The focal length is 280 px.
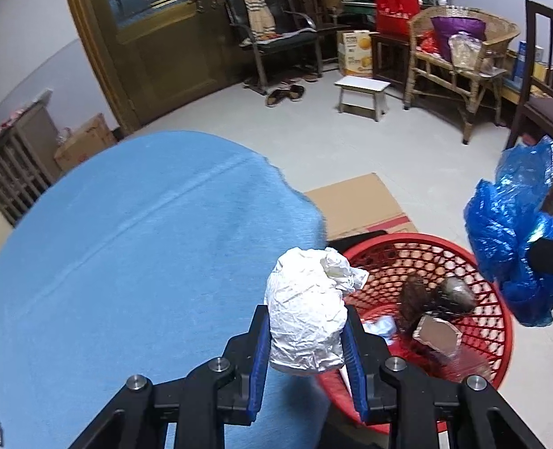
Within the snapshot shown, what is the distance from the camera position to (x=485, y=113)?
149.8cm

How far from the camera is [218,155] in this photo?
1.447 ft

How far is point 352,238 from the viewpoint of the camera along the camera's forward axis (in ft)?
1.618

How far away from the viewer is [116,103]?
2014 mm

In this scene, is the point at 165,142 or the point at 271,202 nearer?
the point at 271,202

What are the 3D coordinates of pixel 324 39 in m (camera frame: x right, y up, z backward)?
(0.406, 1.772, -2.157)

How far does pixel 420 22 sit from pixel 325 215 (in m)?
1.609

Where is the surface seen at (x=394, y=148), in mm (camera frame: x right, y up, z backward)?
(623, 418, -1346)

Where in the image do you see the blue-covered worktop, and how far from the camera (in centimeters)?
(133, 258), 32.9 centimeters

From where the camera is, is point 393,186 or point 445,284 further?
point 393,186

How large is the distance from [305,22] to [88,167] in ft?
7.371

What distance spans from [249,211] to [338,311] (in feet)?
0.804

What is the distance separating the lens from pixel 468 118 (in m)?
1.204

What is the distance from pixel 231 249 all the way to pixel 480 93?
1634 millimetres

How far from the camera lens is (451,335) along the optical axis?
0.871ft

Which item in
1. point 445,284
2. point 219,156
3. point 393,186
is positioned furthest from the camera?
point 393,186

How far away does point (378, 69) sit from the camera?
1.723m

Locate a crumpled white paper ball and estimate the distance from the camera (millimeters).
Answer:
(305,316), 100 millimeters

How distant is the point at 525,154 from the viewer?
0.378ft

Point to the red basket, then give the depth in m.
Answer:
(488, 293), 0.255 m
